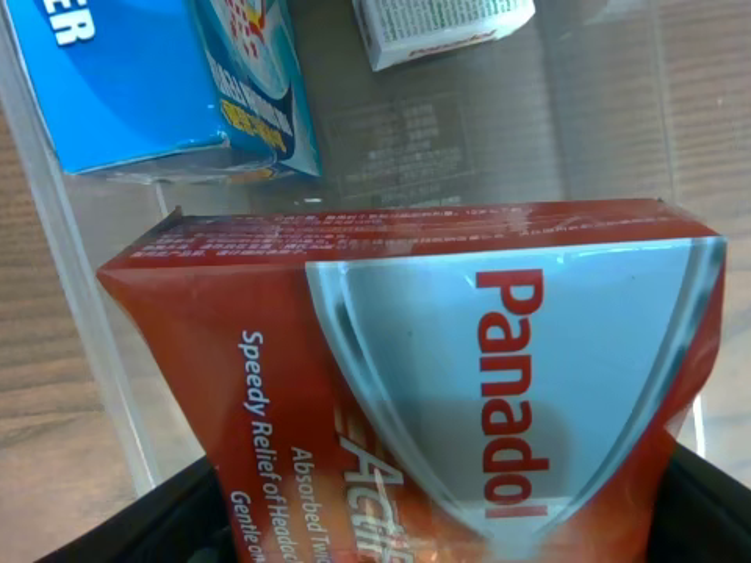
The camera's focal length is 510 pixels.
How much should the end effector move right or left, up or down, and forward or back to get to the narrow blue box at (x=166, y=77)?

3.8 centimetres to the left, 6.7 centimetres up and 0.8 centimetres forward

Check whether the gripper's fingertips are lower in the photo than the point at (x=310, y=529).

no

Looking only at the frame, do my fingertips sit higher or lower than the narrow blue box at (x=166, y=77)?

lower

